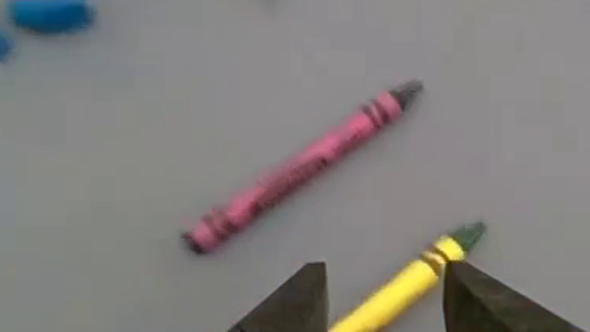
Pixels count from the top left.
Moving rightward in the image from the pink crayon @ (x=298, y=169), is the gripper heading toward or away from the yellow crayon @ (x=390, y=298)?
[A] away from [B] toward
B
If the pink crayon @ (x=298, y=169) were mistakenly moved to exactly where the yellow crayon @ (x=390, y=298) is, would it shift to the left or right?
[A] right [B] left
A
